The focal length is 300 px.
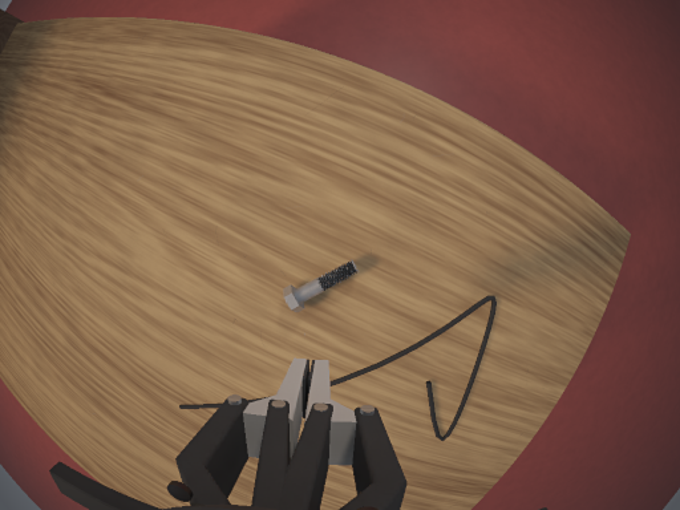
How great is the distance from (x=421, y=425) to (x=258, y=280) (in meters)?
0.197

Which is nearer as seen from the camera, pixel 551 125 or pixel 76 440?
pixel 76 440

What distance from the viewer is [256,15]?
3.090 feet

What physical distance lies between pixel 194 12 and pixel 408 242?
1.474m

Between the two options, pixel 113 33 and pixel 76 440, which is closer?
pixel 113 33

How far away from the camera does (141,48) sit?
23.0 cm

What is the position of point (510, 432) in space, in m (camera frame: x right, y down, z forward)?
(0.175, 0.182, 0.241)

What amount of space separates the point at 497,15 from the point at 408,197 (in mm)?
1333

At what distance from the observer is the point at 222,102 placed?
0.759ft

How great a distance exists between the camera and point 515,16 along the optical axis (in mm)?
884

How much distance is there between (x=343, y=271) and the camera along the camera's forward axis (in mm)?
222

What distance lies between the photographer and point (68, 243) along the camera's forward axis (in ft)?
0.820

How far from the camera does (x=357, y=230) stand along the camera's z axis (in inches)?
9.21

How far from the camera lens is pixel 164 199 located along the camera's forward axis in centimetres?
24.0

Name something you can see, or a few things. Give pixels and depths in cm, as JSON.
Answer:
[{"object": "bolt", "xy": [316, 286], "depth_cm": 22.3}]

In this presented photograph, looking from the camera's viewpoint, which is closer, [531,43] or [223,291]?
[223,291]

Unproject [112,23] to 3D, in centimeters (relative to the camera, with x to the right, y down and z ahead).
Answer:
(-29.0, -29.6, 22.8)

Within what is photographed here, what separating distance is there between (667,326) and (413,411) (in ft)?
6.210
